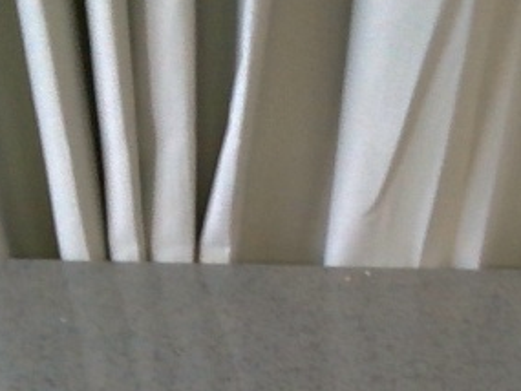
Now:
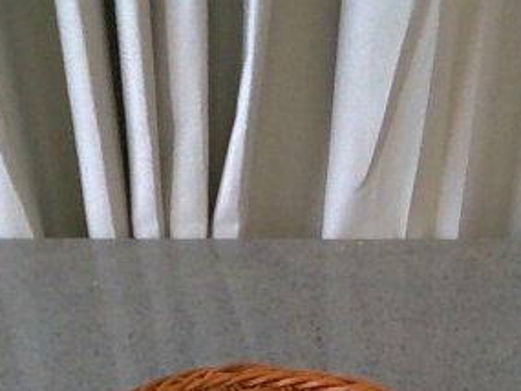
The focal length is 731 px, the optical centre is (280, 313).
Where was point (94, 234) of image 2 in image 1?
[65, 255]
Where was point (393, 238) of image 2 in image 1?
[406, 267]
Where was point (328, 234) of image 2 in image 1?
[331, 261]
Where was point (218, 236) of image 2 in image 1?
[206, 260]
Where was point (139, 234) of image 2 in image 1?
[117, 257]
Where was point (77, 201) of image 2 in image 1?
[47, 218]
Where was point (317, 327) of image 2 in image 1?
[317, 385]
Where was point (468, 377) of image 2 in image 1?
out of view
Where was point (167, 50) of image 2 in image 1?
[147, 52]
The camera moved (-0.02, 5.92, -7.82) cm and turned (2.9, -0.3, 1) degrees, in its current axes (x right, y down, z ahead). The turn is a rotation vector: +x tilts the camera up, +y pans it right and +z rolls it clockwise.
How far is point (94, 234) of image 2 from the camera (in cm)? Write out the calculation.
In image 1: (65, 255)
Lens distortion: small
Without the rotation = (65, 255) rotated by (-2.9, 0.3, -1) degrees = (69, 296)
Shift in y = 296 - 234 = 62 px
Pixels from centre = 296 - 313 = -17 px
Depth = (focal length × move down - pixels from centre × move ahead) / shift = (731 × 5.92 - (-17) × (-7.82)) / 62 = (4327.52 - 132.94) / 62 = 4194.58 / 62 = 67.7 cm
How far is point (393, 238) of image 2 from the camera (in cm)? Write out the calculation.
In image 1: (406, 267)
Lens distortion: small
Without the rotation = (406, 267) rotated by (-2.9, 0.3, -1) degrees = (409, 302)
Shift in y = 302 - 238 = 64 px
Pixels from centre = 302 - 313 = -11 px
Depth = (focal length × move down - pixels from centre × move ahead) / shift = (731 × 5.92 - (-11) × (-7.82)) / 64 = (4327.52 - 86.02) / 64 = 4241.5 / 64 = 66.3 cm
